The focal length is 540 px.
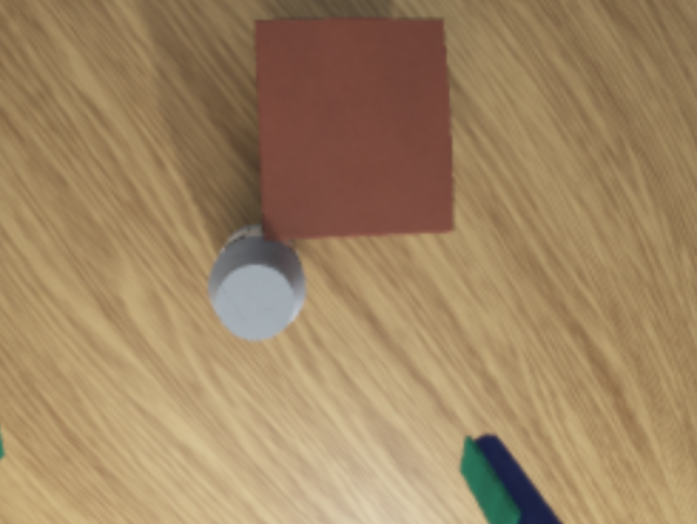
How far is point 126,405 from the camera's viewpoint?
29.6 centimetres

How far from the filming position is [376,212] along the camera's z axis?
218 mm

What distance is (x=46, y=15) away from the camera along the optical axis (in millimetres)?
251

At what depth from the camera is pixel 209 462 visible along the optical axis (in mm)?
310

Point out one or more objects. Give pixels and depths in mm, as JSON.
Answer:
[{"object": "bottle", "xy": [257, 286], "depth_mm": 203}, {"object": "box", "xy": [354, 126], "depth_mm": 211}]

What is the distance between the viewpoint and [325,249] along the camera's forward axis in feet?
0.975
